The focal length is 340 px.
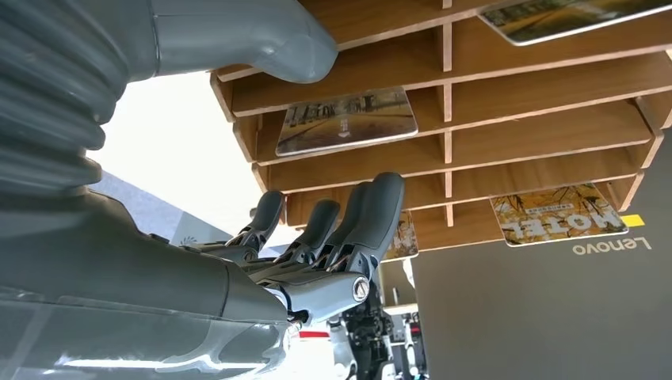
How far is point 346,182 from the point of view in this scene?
0.630 ft

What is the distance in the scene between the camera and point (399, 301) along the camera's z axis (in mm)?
2525

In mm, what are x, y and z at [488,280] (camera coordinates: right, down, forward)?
(145, 81, 320)

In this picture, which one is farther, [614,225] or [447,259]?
[447,259]

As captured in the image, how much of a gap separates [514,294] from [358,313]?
5.992 feet

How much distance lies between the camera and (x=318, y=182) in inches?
7.63

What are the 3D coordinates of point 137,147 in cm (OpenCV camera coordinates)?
(-19.4, -4.6, 33.3)

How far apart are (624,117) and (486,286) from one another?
190 mm

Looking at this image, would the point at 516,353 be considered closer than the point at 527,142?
No

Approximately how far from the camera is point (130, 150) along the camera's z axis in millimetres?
333

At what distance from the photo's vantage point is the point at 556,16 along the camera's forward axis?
0.110 meters

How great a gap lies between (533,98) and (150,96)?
27.0 cm

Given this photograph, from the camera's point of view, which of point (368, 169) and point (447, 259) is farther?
point (447, 259)

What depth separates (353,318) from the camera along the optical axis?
198.9cm

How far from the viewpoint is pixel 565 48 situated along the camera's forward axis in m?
0.143

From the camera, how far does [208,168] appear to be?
38.4 cm

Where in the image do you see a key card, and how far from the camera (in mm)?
(346, 119), 144 mm

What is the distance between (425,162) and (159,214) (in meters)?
2.503
